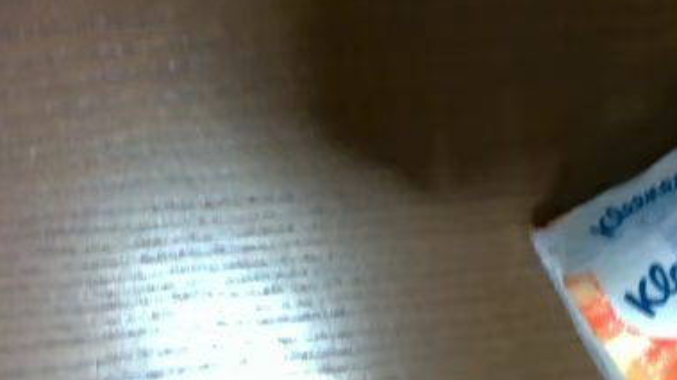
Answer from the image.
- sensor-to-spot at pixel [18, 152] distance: 13.0 centimetres
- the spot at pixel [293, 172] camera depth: 13.1 centimetres
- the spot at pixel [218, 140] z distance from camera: 12.9 centimetres
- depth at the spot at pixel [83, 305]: 13.9 centimetres
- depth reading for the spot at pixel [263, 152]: 13.0 centimetres
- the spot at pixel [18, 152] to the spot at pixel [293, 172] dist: 5.6 centimetres
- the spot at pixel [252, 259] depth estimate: 13.7 centimetres
